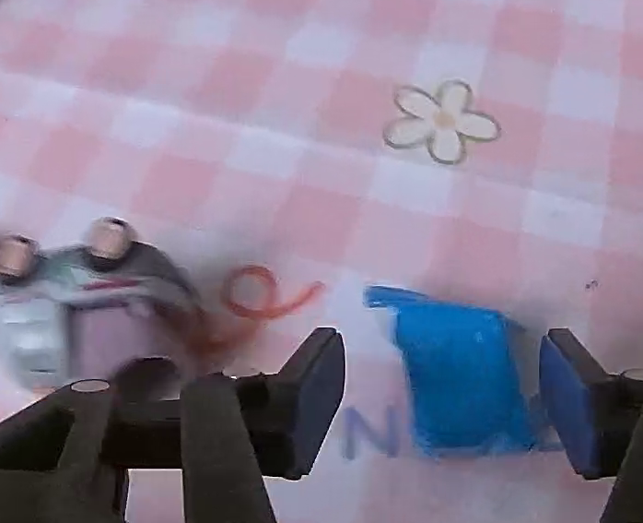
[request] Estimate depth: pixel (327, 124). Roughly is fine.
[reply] 24 centimeters
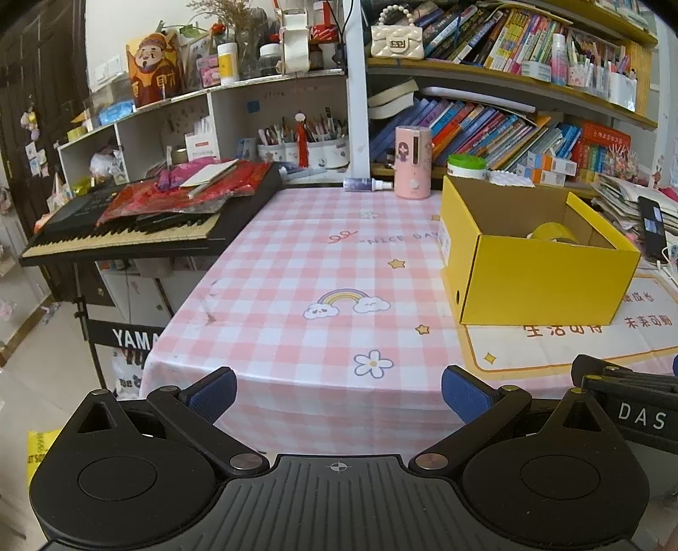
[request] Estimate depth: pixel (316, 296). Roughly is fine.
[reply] 41 centimeters
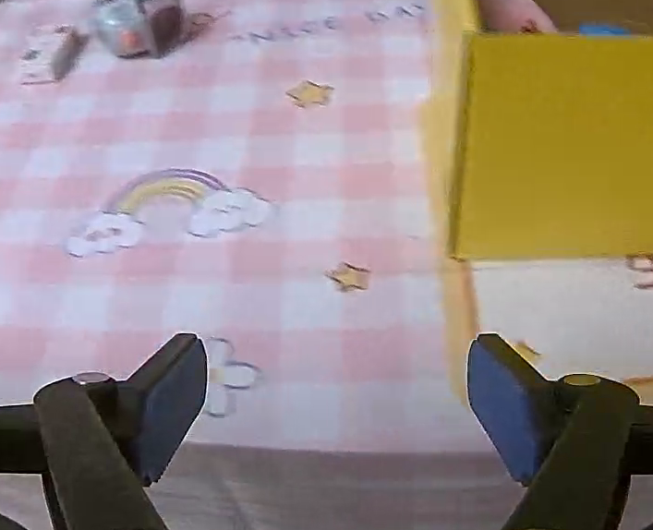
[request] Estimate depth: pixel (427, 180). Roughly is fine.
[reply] 35 centimeters
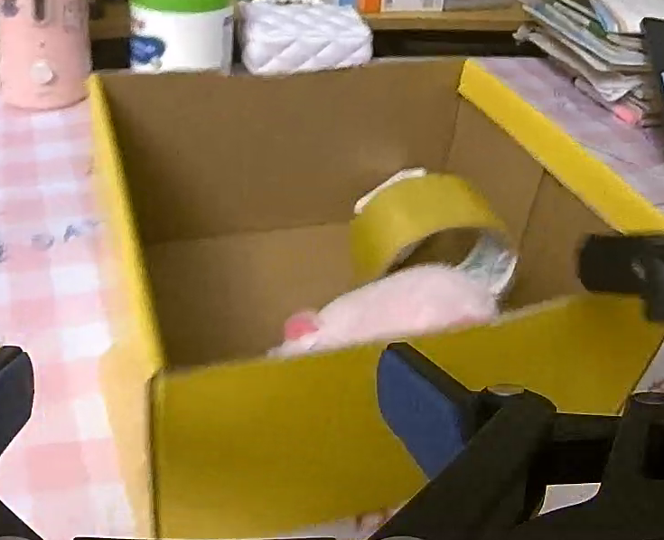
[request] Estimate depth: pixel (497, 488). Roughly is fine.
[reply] 8 centimeters
